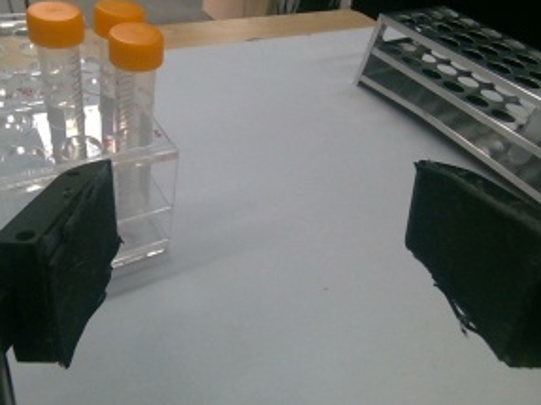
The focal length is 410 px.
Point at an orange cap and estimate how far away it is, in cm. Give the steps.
Location: (55, 21)
Endpoints: (27, 24), (83, 24)
Size in pixels = 83 - 27 = 56 px
True size: about 2.1 cm
Distance from the camera = focal length * true size / size in pixels = 410 * 2.1 / 56 = 15.4 cm
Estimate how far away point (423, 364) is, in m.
0.203
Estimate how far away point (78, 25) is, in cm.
15.8
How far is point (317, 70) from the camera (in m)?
0.429
